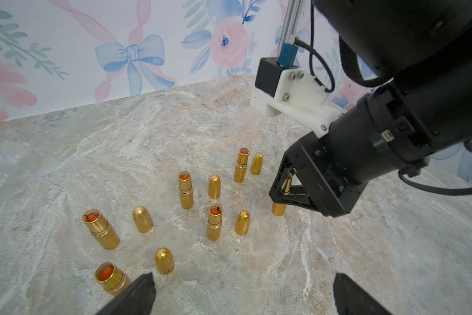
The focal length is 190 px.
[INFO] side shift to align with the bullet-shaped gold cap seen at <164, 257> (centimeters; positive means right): -8.6
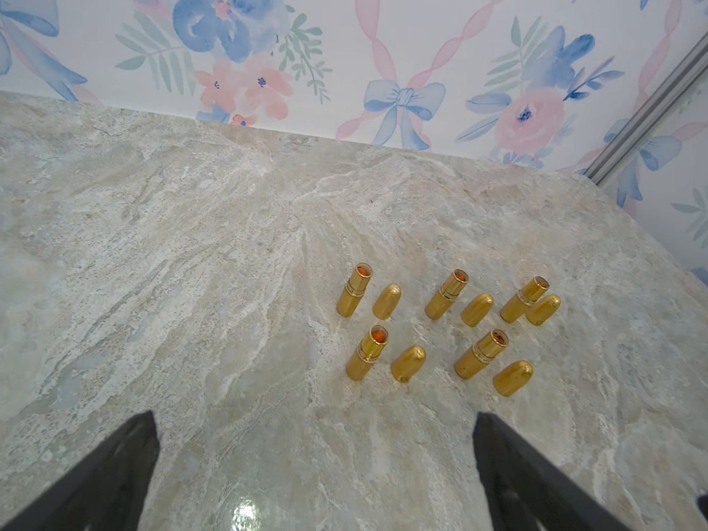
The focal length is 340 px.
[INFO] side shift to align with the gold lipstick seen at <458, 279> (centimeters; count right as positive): +13.7
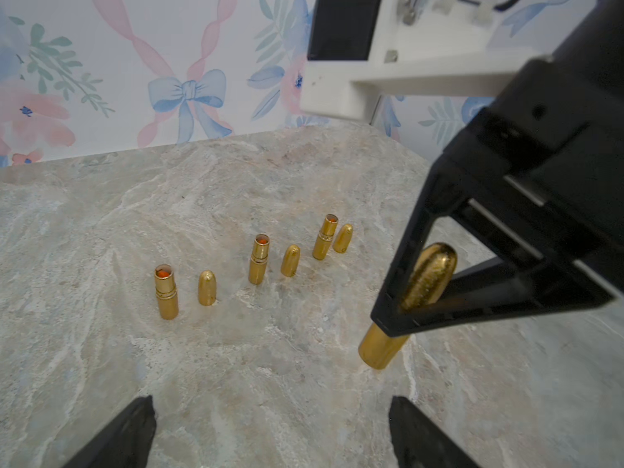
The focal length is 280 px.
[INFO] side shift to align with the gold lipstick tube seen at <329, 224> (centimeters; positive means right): +7.0
